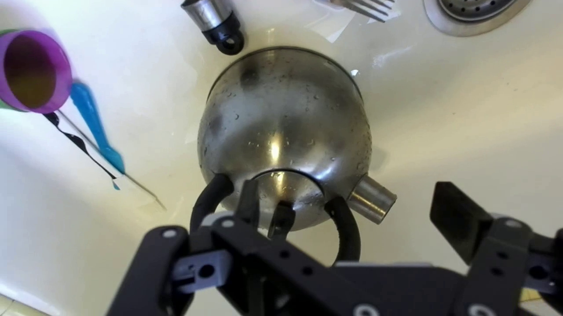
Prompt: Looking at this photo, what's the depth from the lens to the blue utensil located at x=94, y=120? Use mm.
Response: 395

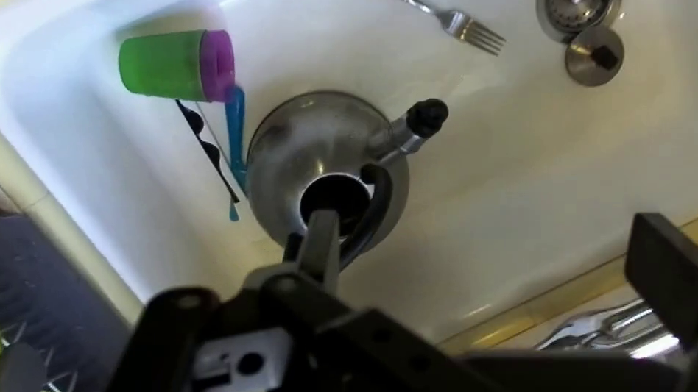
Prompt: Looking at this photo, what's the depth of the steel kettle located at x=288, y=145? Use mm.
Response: 589

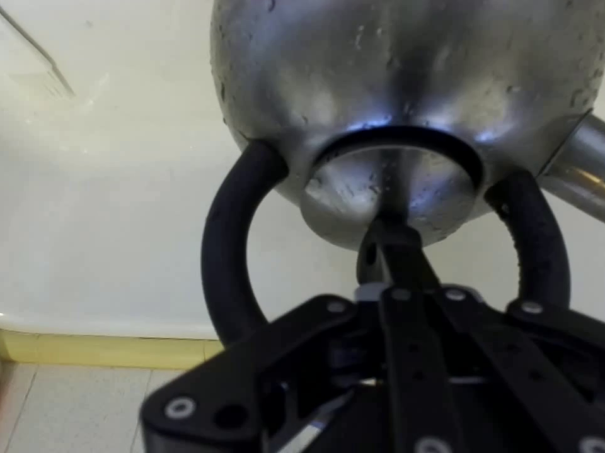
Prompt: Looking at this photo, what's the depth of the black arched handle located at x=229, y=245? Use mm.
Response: 147

